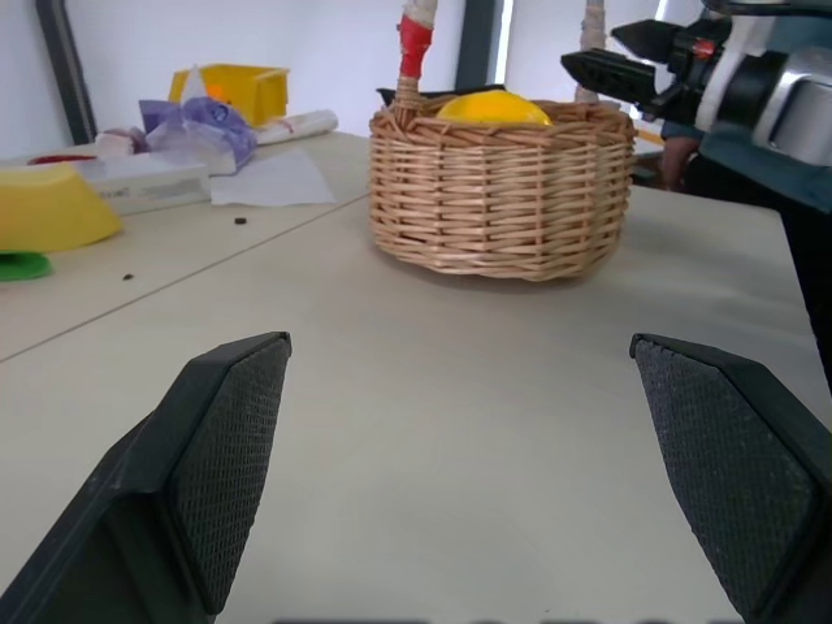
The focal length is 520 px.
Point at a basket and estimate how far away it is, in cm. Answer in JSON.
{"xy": [492, 200], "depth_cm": 32.7}
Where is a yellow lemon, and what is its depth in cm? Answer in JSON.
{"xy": [489, 107], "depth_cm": 37.2}
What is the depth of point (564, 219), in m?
0.33
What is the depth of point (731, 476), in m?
0.07
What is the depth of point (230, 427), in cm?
7.4
